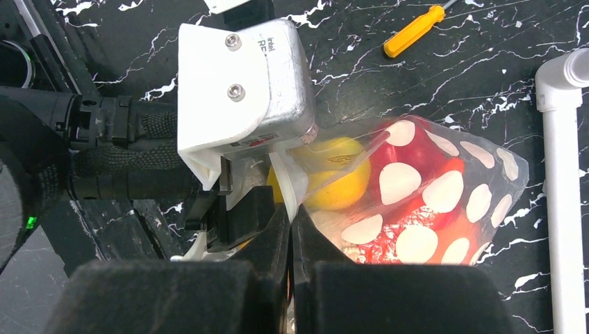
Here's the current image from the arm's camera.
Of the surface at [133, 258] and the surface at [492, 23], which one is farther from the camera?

The surface at [133, 258] is further.

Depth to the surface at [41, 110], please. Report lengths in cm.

Maybe 13.9 cm.

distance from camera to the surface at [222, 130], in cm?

About 10.0 cm.

